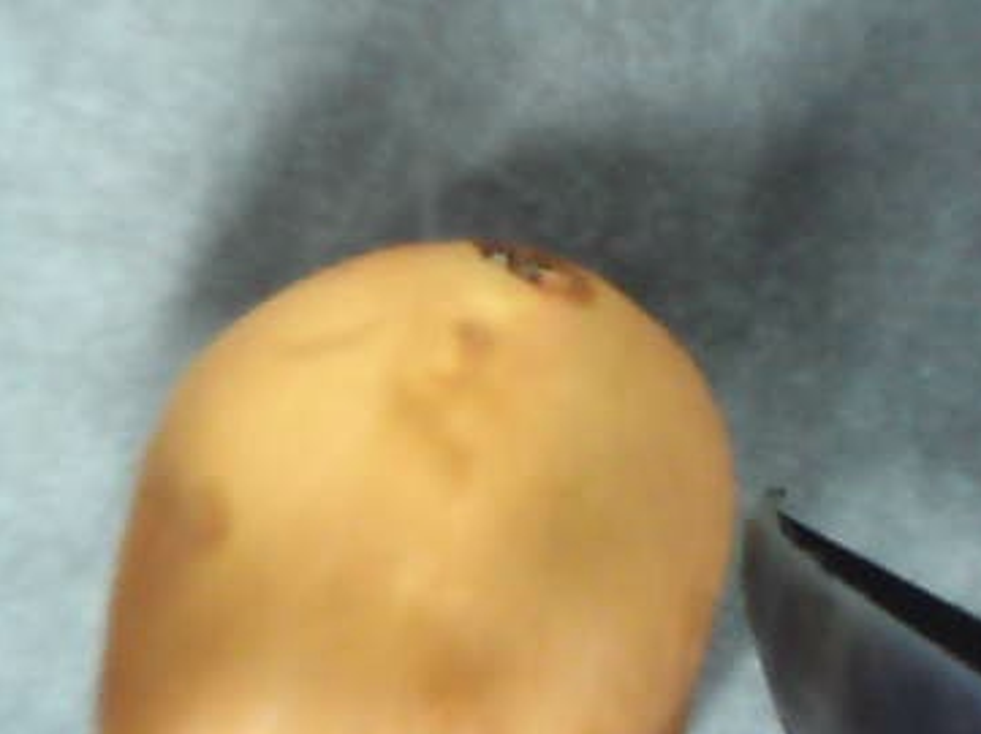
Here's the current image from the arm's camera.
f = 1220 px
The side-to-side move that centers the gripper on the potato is 0.3 inches right.
